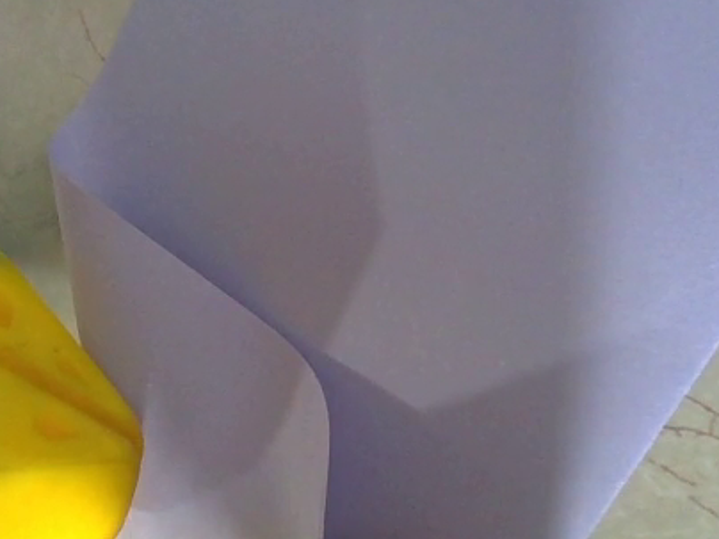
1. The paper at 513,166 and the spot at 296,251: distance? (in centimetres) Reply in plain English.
Close to 3.0 centimetres.
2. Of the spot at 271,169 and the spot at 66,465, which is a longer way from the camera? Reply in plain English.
The spot at 271,169, I'd say.
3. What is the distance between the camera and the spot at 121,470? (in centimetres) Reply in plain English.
Roughly 8.1 centimetres from the viewpoint.
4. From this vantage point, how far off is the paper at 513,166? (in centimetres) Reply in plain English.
Looks like 8.7 centimetres.
